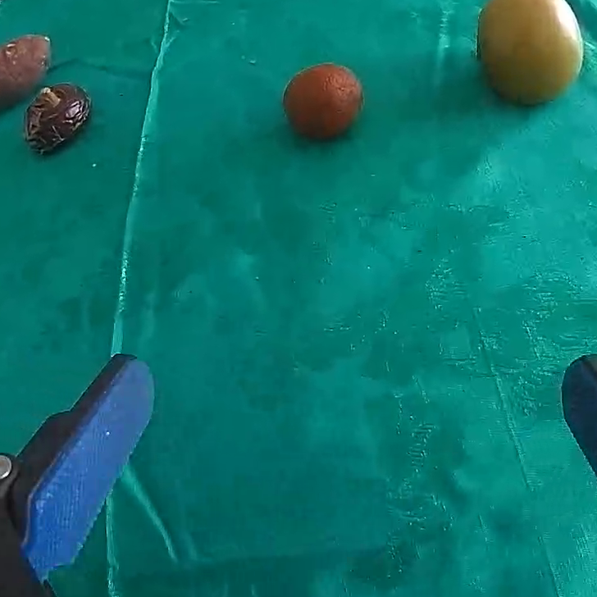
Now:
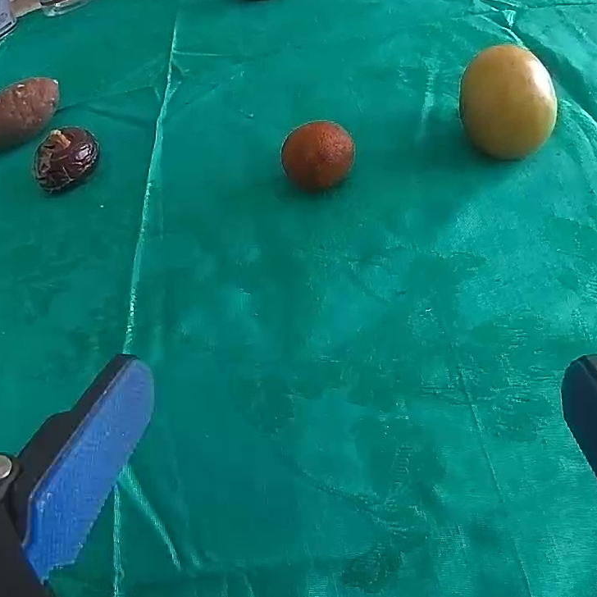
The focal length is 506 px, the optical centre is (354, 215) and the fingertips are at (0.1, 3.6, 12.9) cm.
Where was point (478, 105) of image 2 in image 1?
[498, 46]
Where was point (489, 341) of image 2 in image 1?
[515, 306]
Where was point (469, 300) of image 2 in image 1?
[493, 260]
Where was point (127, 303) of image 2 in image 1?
[119, 268]
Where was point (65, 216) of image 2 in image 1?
[57, 178]
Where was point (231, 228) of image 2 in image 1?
[232, 183]
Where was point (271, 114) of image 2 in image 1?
[274, 60]
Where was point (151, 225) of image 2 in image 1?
[145, 184]
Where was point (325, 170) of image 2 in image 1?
[332, 116]
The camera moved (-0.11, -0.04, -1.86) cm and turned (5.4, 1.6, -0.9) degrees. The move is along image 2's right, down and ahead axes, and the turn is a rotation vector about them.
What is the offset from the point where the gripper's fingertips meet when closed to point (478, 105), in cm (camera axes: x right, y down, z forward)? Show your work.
Match in image 1: (498, 46)
Lens distortion: too large to triangulate
Estimated depth ≈ 21.7 cm
Right of the camera ≈ 5.5 cm
Down from the camera ≈ -4.9 cm
Offset = (right, down, depth) - fingertips = (5.5, -4.9, 21.7) - (0.1, 3.6, 12.9) = (5.4, -8.5, 8.8) cm
Between the fingers? no
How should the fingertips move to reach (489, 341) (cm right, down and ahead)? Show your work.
Match in image 1: (515, 306)
Lens distortion: too large to triangulate
Estimated depth ≈ 16.8 cm
Right of the camera ≈ 4.7 cm
Down from the camera ≈ 4.4 cm
Offset = (right, down, depth) - fingertips = (4.7, 4.4, 16.8) - (0.1, 3.6, 12.9) = (4.6, 0.8, 3.9) cm
Between the fingers? no
